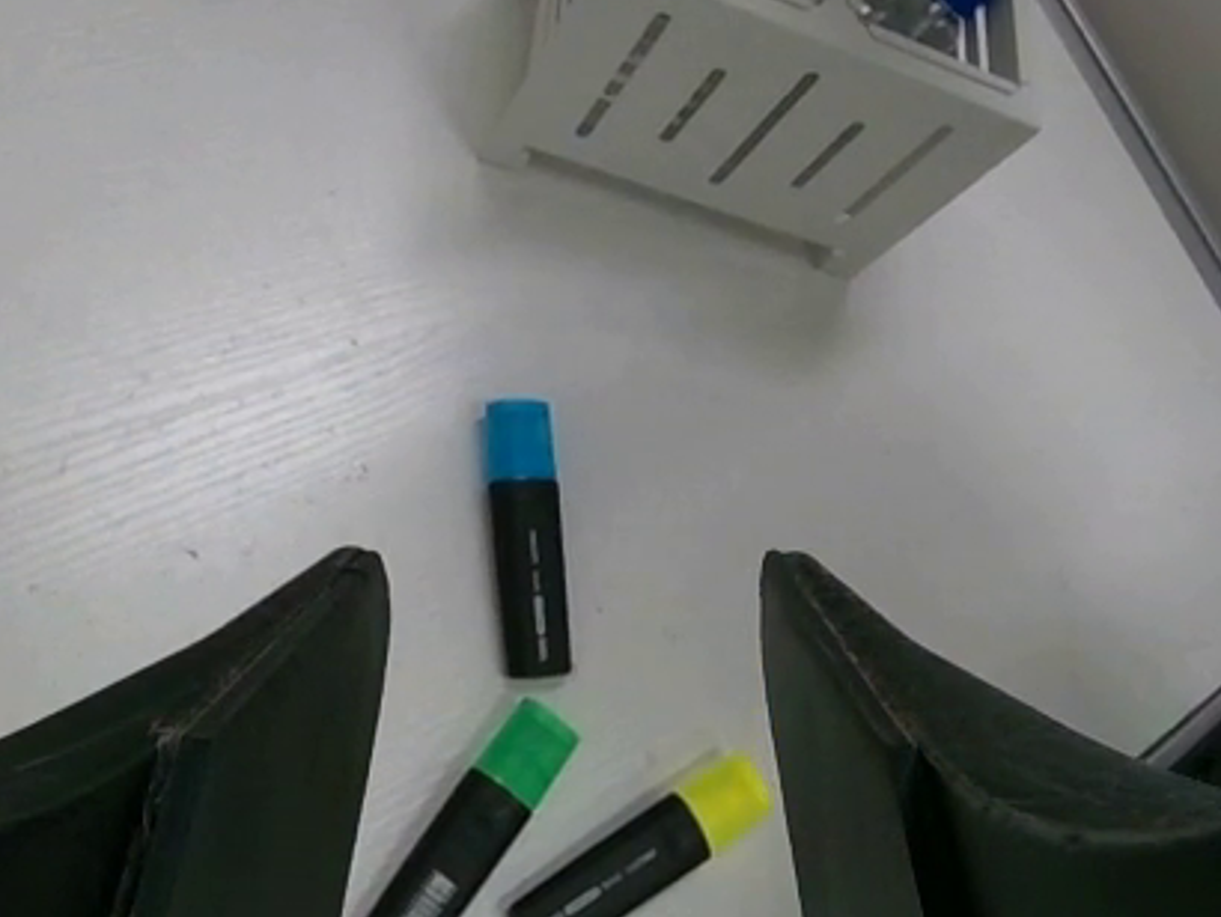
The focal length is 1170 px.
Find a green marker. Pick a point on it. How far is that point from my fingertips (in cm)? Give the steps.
Where the fingertips would meet: at (570, 572), depth: about 14.9 cm
Green marker: at (492, 802), depth: about 38.8 cm
Forward = object depth - fingertip depth = 38.8 - 14.9 = 23.9 cm
Right of the fingertips: about -3.5 cm
Down from the fingertips: about 10.3 cm
Distance = sqrt(forward^2 + right^2 + down^2) = sqrt(23.9^2 + (-3.5)^2 + 10.3^2) = 26.3 cm
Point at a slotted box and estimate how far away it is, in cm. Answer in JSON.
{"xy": [737, 58], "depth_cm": 42.1}
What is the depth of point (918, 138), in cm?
45.6
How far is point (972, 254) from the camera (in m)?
0.597
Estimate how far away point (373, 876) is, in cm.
38.1
